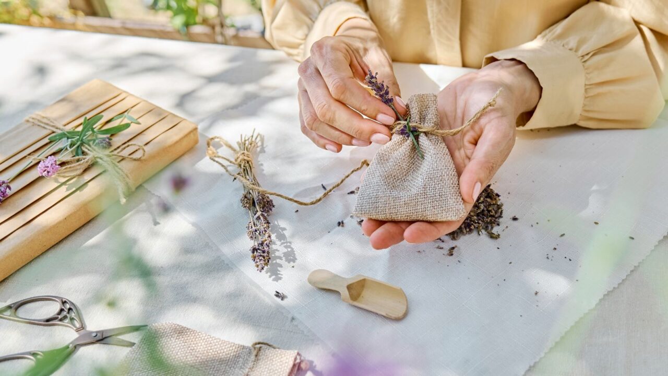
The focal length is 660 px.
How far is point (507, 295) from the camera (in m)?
0.558
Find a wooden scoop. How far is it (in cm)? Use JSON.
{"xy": [364, 293], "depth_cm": 56.2}
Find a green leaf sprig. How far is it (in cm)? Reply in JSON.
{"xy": [92, 133], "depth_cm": 69.7}
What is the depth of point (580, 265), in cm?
57.4
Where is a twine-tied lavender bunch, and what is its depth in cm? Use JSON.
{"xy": [257, 192], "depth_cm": 64.4}
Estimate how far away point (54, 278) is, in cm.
60.8
